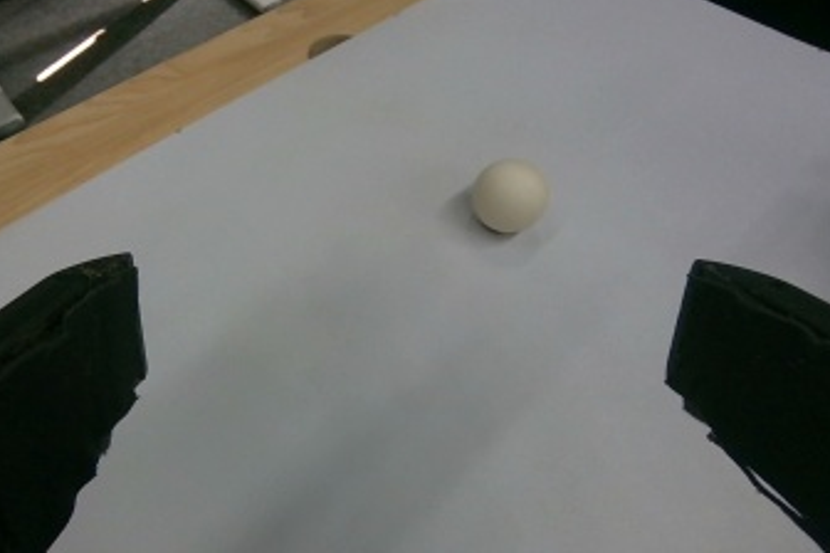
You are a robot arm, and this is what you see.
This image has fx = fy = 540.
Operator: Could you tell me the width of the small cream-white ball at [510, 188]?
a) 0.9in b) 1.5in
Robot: b
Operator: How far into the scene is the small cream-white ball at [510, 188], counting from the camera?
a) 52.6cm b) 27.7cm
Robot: b
